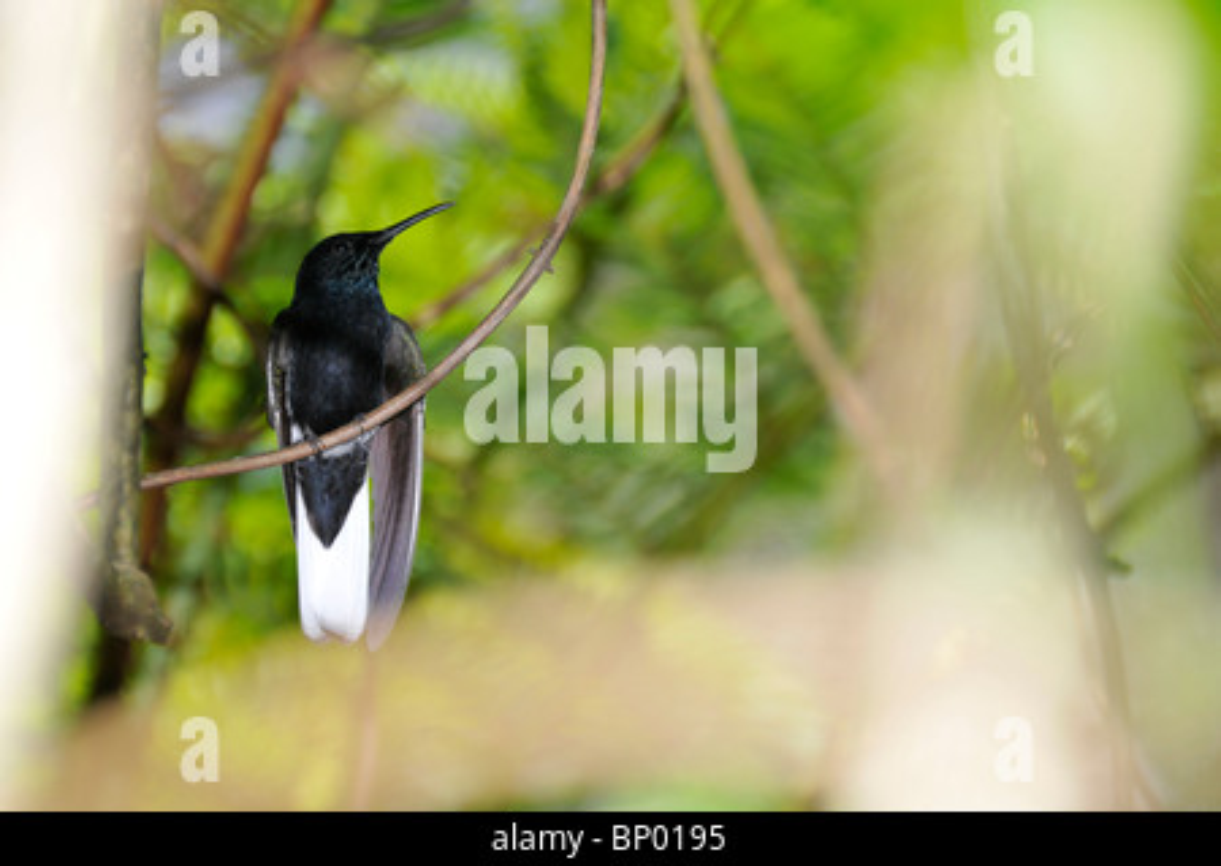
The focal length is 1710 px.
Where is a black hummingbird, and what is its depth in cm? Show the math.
Location: (332, 394)
Endpoints: (343, 237), (354, 639)
Apparent span = sqrt((354 - 343)**2 + (639 - 237)**2) = 402 px
True span ~ 10.2 cm
Depth = focal length * true span / apparent span = 1710 * 10.2 / 402 = 43.4 cm
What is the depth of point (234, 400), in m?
0.44
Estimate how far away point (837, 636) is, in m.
0.45
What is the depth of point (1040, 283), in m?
0.44
